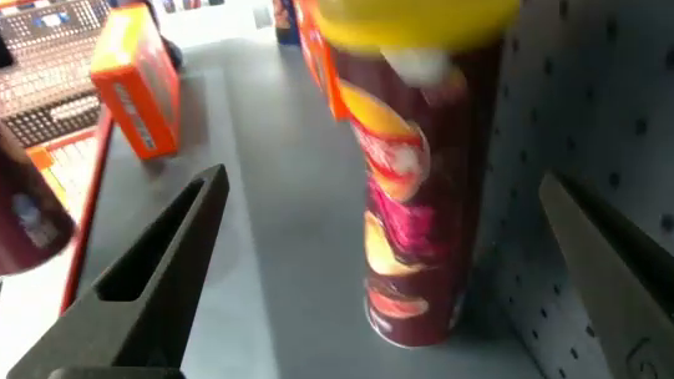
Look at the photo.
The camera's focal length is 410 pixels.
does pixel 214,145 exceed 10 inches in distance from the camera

yes

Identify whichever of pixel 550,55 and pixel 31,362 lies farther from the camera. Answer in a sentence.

Seen from the camera, of pixel 550,55 and pixel 31,362 the further one is pixel 550,55.

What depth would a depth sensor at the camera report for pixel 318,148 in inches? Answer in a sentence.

Relative to the camera, pixel 318,148 sits at a depth of 16.7 inches.

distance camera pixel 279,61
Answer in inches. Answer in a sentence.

The z-distance from the camera to pixel 279,61 is 22.0 inches.

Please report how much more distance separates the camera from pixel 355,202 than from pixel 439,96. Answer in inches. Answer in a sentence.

Depth-wise, pixel 355,202 exceeds pixel 439,96 by 9.6 inches.

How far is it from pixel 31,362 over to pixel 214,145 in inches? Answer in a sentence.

Pixel 31,362 and pixel 214,145 sit about 15.3 inches from each other.

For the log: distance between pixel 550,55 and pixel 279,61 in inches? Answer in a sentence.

From pixel 550,55 to pixel 279,61 it is 17.4 inches.

